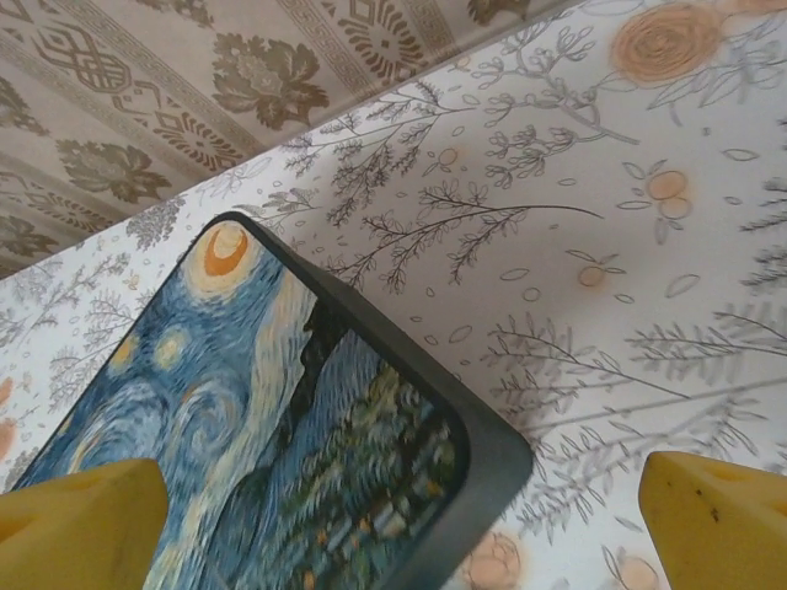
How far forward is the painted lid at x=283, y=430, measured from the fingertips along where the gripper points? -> Around 3.1 centimetres forward.
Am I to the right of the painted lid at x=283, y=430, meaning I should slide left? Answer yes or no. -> yes
